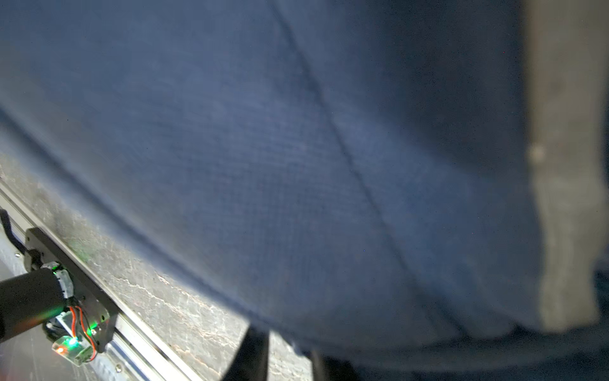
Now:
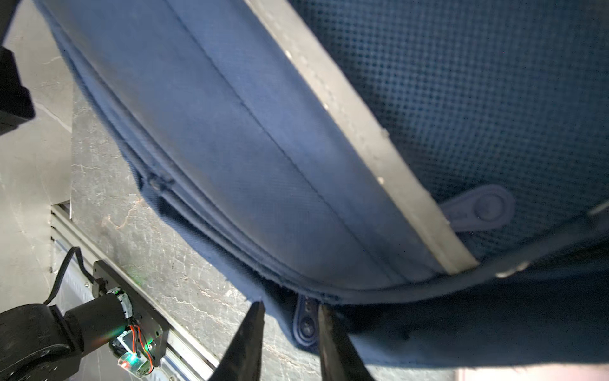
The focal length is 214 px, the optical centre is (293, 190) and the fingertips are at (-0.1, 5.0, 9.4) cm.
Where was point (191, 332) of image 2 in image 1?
[144, 319]
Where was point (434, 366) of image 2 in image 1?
out of view
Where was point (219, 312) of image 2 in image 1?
[178, 302]
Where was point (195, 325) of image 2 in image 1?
[149, 312]
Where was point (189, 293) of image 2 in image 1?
[144, 277]
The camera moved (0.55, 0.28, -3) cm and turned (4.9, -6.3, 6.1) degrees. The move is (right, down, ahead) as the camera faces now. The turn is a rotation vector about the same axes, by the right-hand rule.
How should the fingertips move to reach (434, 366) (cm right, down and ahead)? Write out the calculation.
Match in image 1: out of view, so can't triangulate
Estimated depth ~ 9.3 cm
Right of the camera ~ 6.2 cm
Down from the camera ~ 7.2 cm
From the fingertips = (right, down, depth) - fingertips = (6.2, 7.2, 9.3) - (-0.1, 5.0, 9.4) = (6.3, 2.2, -0.1) cm
Between the fingers? no
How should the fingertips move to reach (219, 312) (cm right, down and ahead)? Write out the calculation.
Match in image 1: (178, 302)
Lens distortion: small
Corrected for the turn = (178, 302) rotated by (-4.9, 6.3, -6.1) degrees = (215, 331)
Parallax in y = 331 - 312 = 19 px
Pixels from centre = 331 - 190 = 141 px
Depth = (focal length * move down - pixels from centre * move ahead) / parallax = (214 * 0.28 - 141 * (-3)) / 19 = (59.92 - (-423)) / 19 = 482.92 / 19 = 25.4 cm
Right of the camera ~ -8.7 cm
Down from the camera ~ 13.6 cm
From the fingertips = (right, down, depth) - fingertips = (-8.7, 13.6, 25.4) - (-0.1, 5.0, 9.4) = (-8.6, 8.6, 16.0) cm
Between the fingers? no
